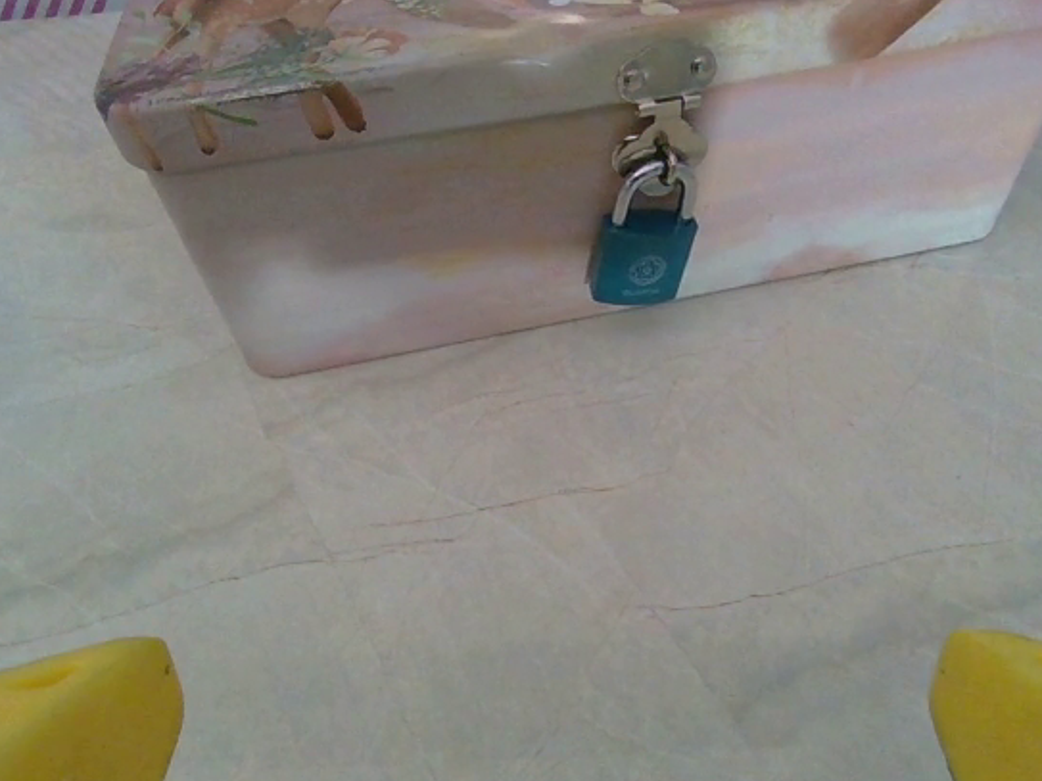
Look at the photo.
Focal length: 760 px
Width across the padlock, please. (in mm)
24 millimetres
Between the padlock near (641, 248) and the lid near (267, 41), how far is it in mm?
100 millimetres
